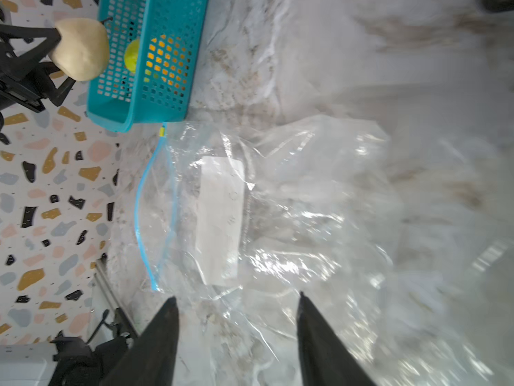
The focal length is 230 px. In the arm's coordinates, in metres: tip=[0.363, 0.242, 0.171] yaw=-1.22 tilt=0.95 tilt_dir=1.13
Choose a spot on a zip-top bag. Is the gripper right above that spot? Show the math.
Zip-top bag: pixel (287, 193)
Where the gripper would land: (361, 260)
Offset right in the picture ≈ -0.070 m
Offset up in the picture ≈ 0.058 m
Picture right, in the arm's axes = (cos(yaw), sin(yaw)) = (cos(-1.22), sin(-1.22)) = (0.344, -0.939)
Picture up, in the arm's axes = (-sin(yaw), cos(yaw)) = (0.939, 0.344)
Move = offset right · picture right + offset up · picture up = -0.070 · (0.344, -0.939) + 0.058 · (0.939, 0.344) = (0.030, 0.086) m
New position = tip + move = (0.363, 0.242) + (0.030, 0.086) = (0.393, 0.328) m
Length of the move = √(0.030² + 0.086²) = 0.091 m
Lined up (within 0.02 m)? 0.091 ≥ 0.02, so no
